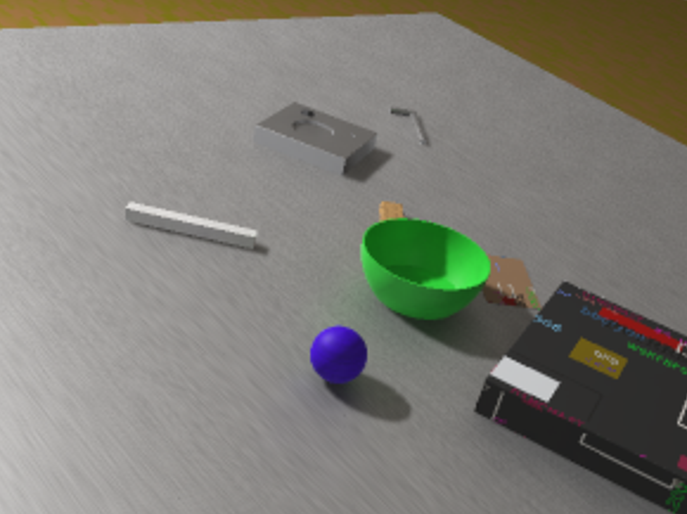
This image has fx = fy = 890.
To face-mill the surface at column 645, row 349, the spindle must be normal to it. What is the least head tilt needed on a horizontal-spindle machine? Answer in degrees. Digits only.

90

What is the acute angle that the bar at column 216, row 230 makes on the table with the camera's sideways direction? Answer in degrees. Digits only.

6

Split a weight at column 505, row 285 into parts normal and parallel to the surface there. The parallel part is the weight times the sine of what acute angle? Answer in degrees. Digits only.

0

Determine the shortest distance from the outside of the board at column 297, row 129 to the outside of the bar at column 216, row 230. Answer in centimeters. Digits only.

18.5

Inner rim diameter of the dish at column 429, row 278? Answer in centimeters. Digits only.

11.2

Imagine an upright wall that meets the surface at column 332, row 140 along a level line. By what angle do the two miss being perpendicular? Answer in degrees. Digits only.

6

